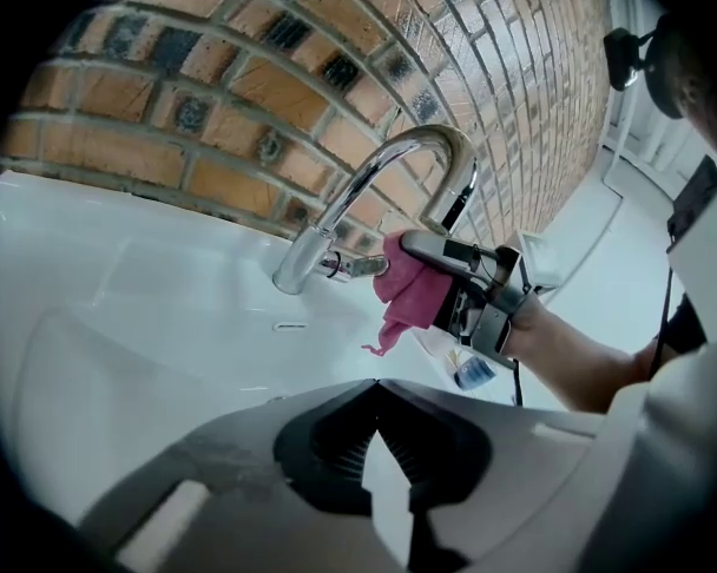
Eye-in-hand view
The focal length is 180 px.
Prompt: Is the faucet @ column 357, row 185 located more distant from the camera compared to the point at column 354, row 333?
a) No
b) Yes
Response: a)

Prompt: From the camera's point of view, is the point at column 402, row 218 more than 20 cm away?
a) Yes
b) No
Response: a)

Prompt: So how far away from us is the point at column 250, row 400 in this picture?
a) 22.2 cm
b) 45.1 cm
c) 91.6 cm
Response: a)

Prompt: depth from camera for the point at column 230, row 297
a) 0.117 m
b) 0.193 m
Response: b)

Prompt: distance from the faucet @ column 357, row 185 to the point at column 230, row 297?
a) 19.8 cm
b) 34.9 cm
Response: a)

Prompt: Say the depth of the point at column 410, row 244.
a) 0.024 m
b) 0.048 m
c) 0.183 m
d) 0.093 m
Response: c)

